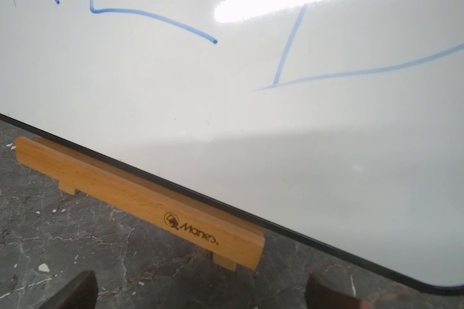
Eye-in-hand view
**Does aligning the hand with the whiteboard located at (x=240, y=98) involve moving right? Answer yes or no.**
yes

**how far away is the whiteboard located at (x=240, y=98) from the camera in this shot
Answer in a sentence.**
The camera is separated from the whiteboard located at (x=240, y=98) by 11.6 centimetres.

